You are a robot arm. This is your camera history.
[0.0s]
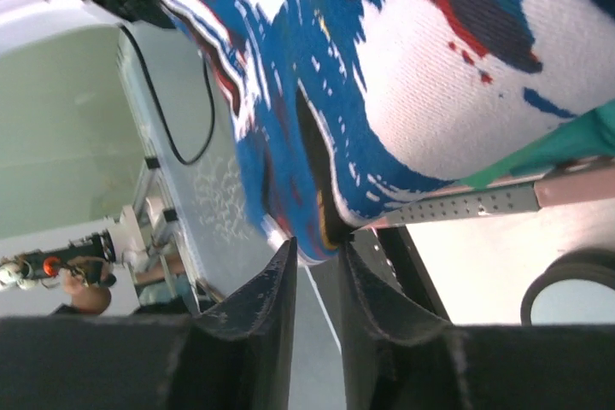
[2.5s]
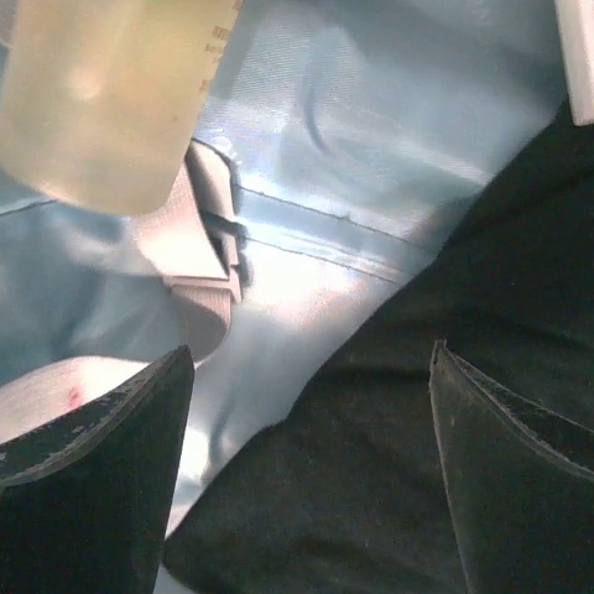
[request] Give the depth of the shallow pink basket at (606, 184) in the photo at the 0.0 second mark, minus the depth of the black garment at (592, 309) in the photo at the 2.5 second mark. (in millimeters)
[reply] -28 millimeters
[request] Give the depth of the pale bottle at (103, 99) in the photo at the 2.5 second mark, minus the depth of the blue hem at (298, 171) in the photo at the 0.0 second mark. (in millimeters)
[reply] -37 millimeters
